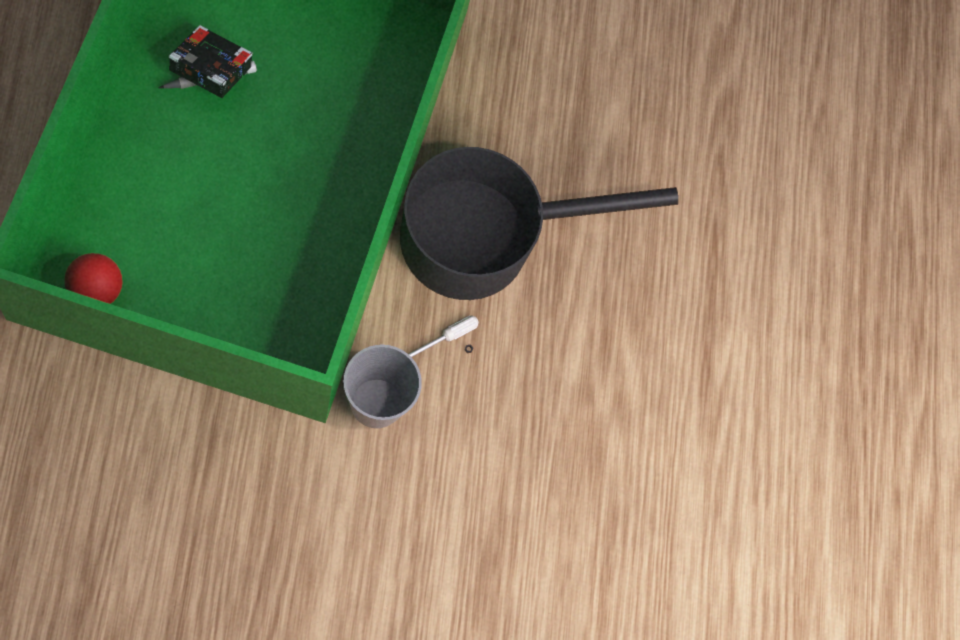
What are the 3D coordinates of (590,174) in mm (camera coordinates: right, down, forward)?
(145, -191, 1913)

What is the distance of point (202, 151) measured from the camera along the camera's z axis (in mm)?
1842

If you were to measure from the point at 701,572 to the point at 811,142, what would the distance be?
2.004 ft

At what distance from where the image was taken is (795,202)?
6.373ft

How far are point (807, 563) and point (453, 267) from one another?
57.0cm

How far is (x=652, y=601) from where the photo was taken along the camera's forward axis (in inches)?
68.84

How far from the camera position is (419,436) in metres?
1.77

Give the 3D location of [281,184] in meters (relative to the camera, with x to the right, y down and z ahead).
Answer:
(-0.251, -0.171, 1.844)

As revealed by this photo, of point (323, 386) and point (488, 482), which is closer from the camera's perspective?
point (323, 386)

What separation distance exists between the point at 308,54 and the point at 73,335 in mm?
483

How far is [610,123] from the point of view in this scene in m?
1.94

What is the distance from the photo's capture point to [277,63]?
1.90m

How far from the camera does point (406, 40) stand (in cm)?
193.2

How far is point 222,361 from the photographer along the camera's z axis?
1636 millimetres

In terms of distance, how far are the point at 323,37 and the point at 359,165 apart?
0.614ft

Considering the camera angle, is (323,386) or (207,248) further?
(207,248)

